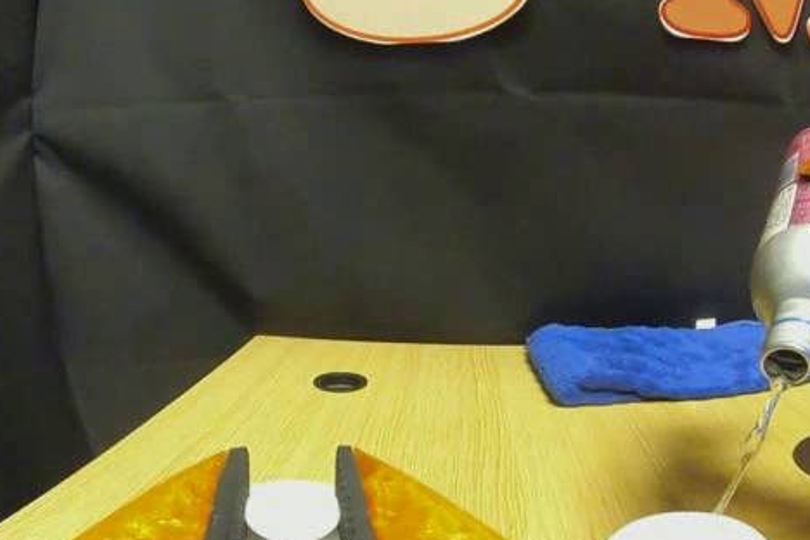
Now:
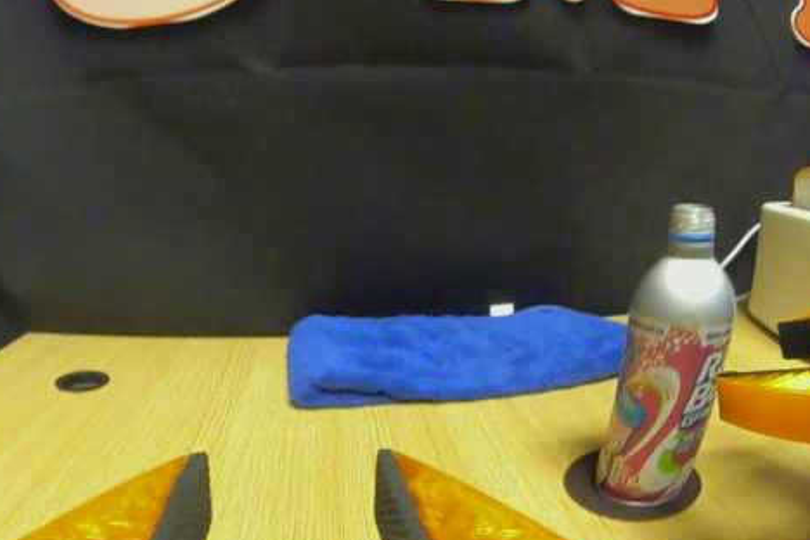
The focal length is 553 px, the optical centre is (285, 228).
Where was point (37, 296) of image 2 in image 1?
[279, 300]
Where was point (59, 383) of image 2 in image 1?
[317, 383]
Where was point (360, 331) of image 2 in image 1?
[597, 338]
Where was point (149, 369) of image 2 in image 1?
[400, 371]
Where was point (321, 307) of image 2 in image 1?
[555, 317]
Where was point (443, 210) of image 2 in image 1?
[673, 229]
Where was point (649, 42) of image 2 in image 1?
out of view
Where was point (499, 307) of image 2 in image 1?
[704, 321]
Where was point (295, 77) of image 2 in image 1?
[552, 100]
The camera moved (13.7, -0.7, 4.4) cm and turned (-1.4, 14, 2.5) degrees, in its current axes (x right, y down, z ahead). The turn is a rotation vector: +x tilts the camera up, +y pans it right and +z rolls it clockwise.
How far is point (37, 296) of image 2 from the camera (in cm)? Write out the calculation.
Match in image 1: (279, 300)
Lens distortion: too large to triangulate
Depth ≈ 63.9 cm
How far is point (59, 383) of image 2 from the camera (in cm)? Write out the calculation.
Match in image 1: (317, 383)
Lens distortion: too large to triangulate
Depth ≈ 51.5 cm
